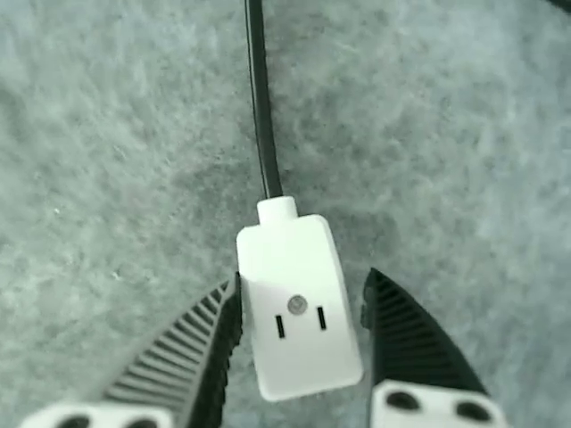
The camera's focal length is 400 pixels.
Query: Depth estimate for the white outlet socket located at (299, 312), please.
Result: 10.9 centimetres
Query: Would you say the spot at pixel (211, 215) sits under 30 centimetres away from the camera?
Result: yes
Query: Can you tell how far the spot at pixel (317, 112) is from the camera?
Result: 13.3 centimetres
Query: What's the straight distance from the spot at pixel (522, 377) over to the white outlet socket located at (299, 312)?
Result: 9.1 centimetres
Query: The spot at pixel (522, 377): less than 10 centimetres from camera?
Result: no
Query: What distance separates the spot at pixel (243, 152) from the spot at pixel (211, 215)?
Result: 2.3 centimetres
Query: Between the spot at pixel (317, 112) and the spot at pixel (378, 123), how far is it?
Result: 2.1 centimetres
